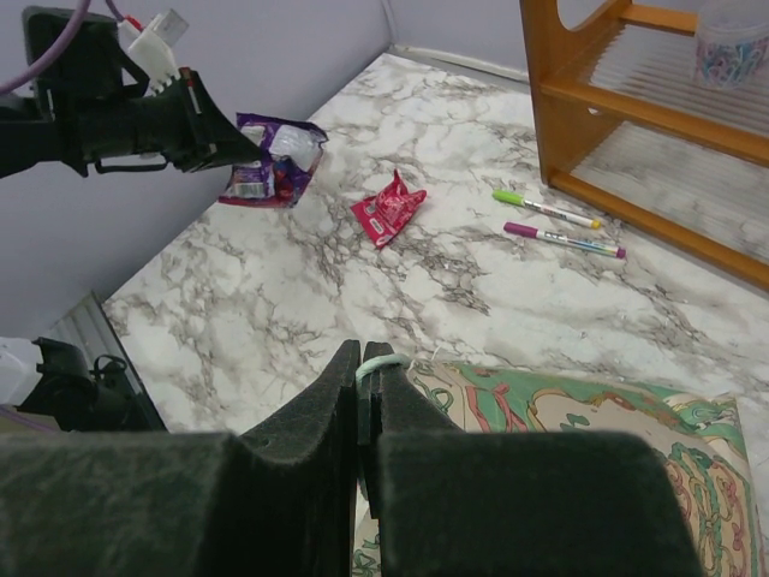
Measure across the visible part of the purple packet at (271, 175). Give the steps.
Physical span ≈ 11.3 cm
Endpoints: (265, 206), (283, 120)
Span in pixels = √((283 − 265)² + (206 − 120)²) = 88 px
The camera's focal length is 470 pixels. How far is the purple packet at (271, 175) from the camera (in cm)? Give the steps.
Depth = focal length × physical span / span in pixels = 470 × 11.3 / 88 = 60.4 cm
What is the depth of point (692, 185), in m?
0.535
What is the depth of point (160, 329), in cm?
71.8
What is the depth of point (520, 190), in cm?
61.9
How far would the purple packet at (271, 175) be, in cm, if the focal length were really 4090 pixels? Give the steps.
Depth = focal length × physical span / span in pixels = 4090 × 11.3 / 88 = 525.2 cm
